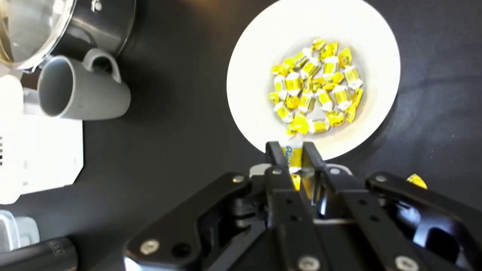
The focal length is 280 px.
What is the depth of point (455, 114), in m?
0.270
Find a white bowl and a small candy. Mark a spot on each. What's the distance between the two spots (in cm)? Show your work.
White bowl: pixel (343, 21), depth ≈ 26.5 cm
Small candy: pixel (352, 74), depth ≈ 29.0 cm
Difference across the image ≈ 4.9 cm
Depth difference = 29.0 − 26.5 = 2.5 cm
Distance = √(difference across the image² + depth difference²) = √(4.9² + 2.5²) = 5.5 cm
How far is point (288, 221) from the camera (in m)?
0.087
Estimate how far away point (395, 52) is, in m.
0.225
